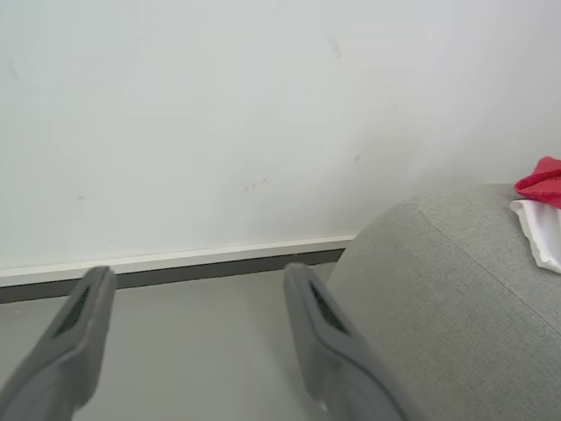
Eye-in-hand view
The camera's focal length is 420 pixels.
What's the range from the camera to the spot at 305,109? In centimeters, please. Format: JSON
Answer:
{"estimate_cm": 67.9}
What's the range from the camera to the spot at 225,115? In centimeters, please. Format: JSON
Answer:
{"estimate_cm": 61.3}
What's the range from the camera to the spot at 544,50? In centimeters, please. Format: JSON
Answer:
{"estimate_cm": 85.6}
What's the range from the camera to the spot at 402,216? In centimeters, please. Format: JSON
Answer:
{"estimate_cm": 55.7}
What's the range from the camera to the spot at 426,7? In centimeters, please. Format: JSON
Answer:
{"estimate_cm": 67.8}
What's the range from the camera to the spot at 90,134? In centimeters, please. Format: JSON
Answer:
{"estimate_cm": 52.6}
